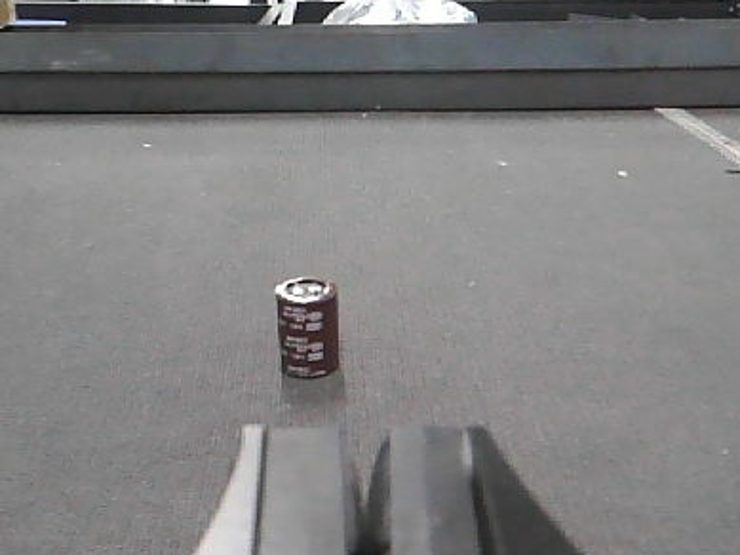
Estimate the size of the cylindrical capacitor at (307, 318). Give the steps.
Actual size ~ 4.9 cm
Edge pixels: (307, 278), (307, 377)
Size in pixels = 377 - 278 = 99 px
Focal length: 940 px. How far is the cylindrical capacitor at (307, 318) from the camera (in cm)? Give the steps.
Distance from the camera = focal length * actual size / size in pixels = 940 * 4.9 / 99 = 46.5 cm
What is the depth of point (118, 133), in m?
0.834
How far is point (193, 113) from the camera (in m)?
0.894
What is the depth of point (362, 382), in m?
0.442
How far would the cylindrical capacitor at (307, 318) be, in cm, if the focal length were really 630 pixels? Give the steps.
Distance from the camera = focal length * actual size / size in pixels = 630 * 4.9 / 99 = 31.2 cm
